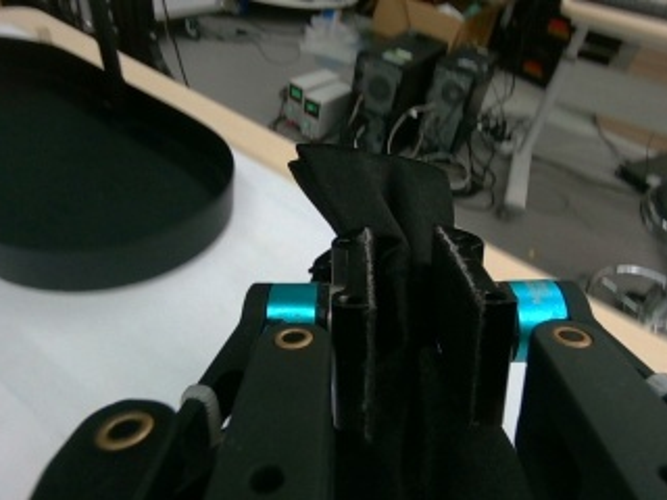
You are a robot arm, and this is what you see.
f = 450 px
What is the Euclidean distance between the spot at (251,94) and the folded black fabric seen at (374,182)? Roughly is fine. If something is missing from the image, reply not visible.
Around 191 centimetres.

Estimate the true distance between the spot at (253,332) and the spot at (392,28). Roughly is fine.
Around 261 centimetres.

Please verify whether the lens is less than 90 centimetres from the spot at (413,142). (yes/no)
No.

